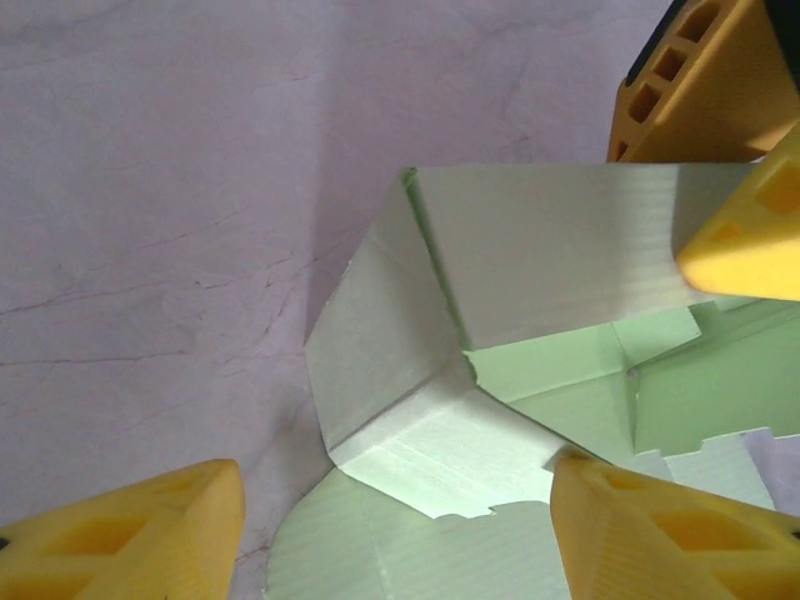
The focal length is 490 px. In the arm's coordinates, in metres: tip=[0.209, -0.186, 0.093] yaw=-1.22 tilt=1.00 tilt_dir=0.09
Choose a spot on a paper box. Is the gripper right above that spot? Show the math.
Paper box: at (506, 296)
Spot straight below the gripper: (309, 518)
Gap right in the picture ≈ 0.015 m
Gap up in the picture ≈ 0.033 m
Picture right, in the arm's axes = (cos(yaw), sin(yaw)) = (cos(-1.22), sin(-1.22)) = (0.344, -0.939)
Picture up, in the arm's axes = (-sin(yaw), cos(yaw)) = (0.939, 0.344)
Move = gap right * picture right + gap up * picture up = 0.015 * (0.344, -0.939) + 0.033 * (0.939, 0.344) = (0.036, -0.003) m
Target = tip + move = (0.209, -0.186) + (0.036, -0.003) = (0.245, -0.189) m
Distance to move = sqrt(0.036^2 + (-0.003)^2) = 0.036 m
Lined up (within 0.02 m)? 0.036 >= 0.02, so no
